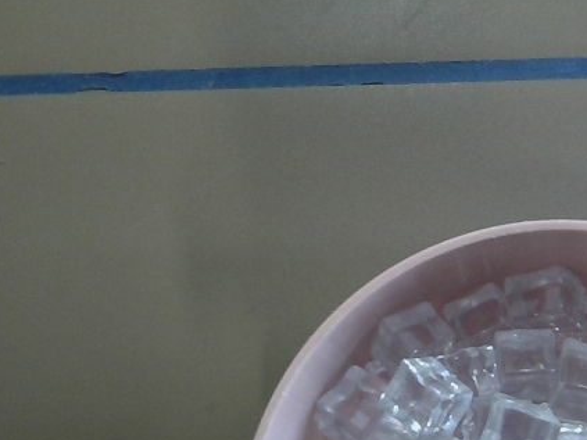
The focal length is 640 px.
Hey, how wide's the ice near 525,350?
0.022 meters.
